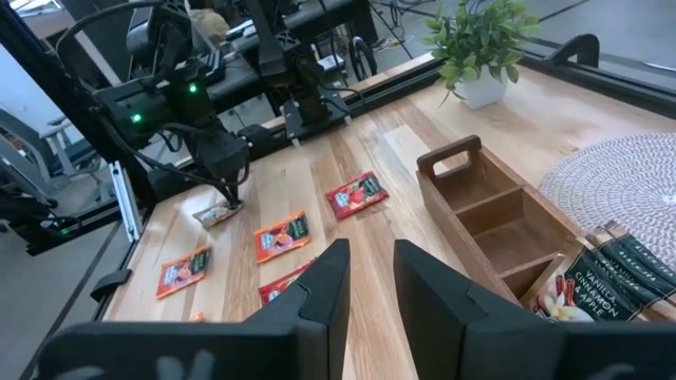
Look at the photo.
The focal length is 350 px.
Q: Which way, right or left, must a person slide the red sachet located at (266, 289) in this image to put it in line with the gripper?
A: Right
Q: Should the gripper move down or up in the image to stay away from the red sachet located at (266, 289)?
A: Up
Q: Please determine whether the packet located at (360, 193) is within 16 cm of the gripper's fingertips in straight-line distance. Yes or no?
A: No
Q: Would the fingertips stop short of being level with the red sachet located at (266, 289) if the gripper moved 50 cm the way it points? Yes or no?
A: No
